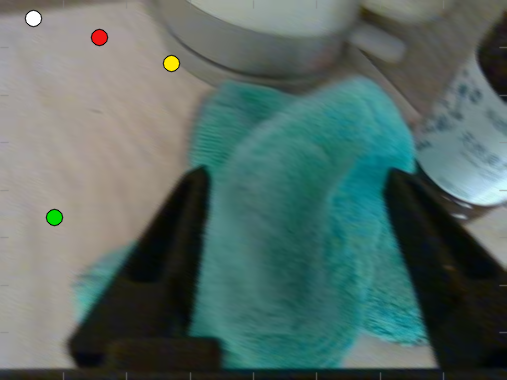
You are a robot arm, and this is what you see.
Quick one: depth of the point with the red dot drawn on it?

9.9 inches

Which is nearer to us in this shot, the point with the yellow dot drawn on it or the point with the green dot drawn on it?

the point with the green dot drawn on it

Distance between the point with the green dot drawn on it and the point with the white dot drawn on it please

6.5 inches

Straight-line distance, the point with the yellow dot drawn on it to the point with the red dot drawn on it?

2.2 inches

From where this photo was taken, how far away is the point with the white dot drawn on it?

9.9 inches

